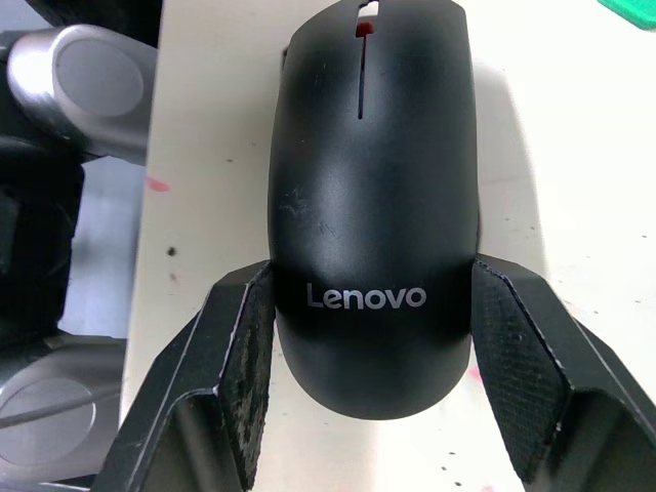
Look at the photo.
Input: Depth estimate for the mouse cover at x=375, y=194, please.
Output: 8.8 centimetres
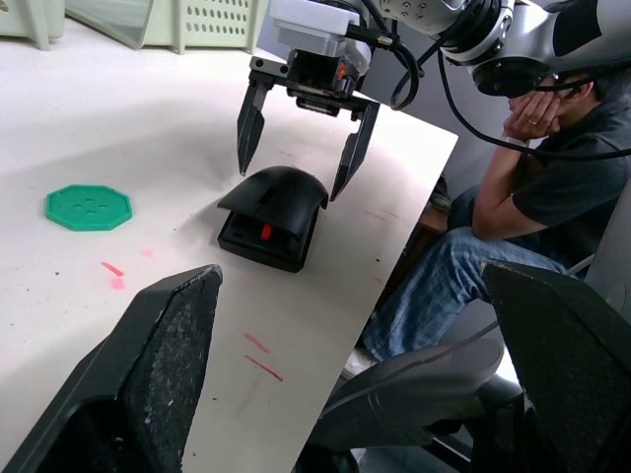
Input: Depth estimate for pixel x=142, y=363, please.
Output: 6.0 centimetres
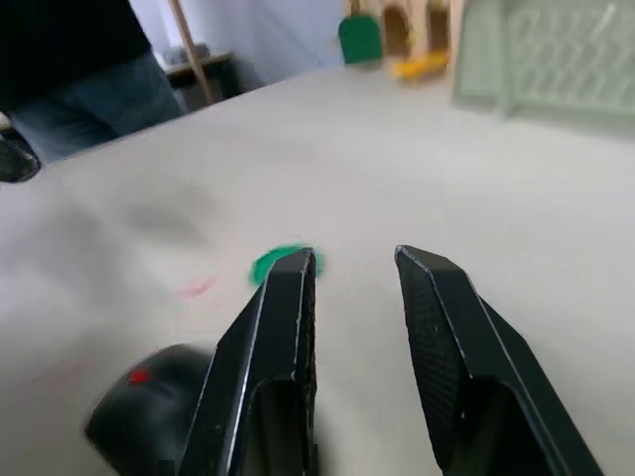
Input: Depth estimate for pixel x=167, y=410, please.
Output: 15.1 centimetres
